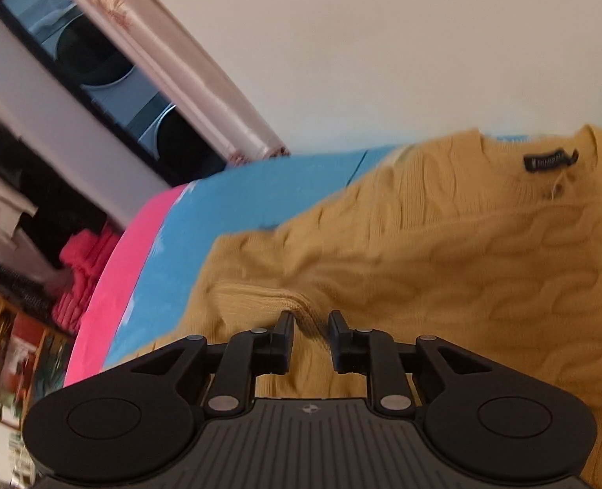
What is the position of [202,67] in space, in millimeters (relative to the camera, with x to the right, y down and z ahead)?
(-116, -208, 285)

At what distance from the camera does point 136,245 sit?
1.593 ft

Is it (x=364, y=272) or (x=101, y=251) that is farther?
(x=101, y=251)

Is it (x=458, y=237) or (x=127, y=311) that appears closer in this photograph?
(x=458, y=237)

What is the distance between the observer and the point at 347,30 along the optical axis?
19.8 centimetres

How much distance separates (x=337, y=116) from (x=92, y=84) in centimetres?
133.1

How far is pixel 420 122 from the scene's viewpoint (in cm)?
25.2

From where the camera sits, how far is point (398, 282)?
19.1 centimetres

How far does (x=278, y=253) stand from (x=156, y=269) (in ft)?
0.770

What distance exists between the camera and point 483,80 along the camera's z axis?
7.10 inches

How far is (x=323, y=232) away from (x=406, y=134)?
0.137m

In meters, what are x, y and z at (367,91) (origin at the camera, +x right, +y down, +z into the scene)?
(0.062, -0.148, 0.249)

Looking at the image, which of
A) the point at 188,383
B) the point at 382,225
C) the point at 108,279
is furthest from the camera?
the point at 108,279

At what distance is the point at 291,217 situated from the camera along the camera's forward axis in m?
0.296

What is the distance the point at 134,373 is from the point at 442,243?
0.190 m

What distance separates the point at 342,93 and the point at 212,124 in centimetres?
21.0

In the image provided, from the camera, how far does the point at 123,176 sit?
3.495 ft

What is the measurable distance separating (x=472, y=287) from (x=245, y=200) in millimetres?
277

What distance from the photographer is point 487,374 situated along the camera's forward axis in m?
0.059

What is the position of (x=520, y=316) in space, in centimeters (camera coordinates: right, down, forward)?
(13.0, 4.2, 13.4)

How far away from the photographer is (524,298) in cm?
13.8

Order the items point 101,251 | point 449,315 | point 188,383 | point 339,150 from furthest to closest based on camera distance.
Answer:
point 101,251
point 339,150
point 449,315
point 188,383

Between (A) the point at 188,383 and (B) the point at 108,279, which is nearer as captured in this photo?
(A) the point at 188,383
